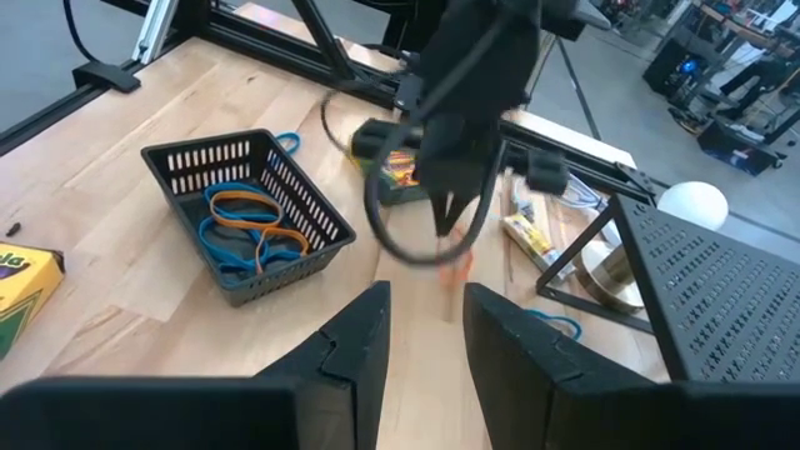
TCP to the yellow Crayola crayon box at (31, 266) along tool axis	14 centimetres.
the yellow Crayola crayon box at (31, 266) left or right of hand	Left.
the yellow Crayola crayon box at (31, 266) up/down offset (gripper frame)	Down: 6 centimetres.
